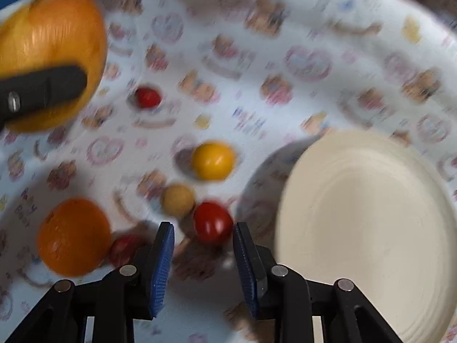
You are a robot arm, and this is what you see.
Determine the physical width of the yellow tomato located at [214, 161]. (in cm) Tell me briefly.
Around 3.0 cm across.
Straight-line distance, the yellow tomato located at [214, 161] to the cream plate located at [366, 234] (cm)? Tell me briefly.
They're about 12.0 cm apart.
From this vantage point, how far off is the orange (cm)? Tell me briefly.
Around 9.6 cm.
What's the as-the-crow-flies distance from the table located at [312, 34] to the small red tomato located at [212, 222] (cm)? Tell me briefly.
Roughly 14.1 cm in a straight line.
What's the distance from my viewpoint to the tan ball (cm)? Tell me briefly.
The camera is 14.0 cm from the tan ball.
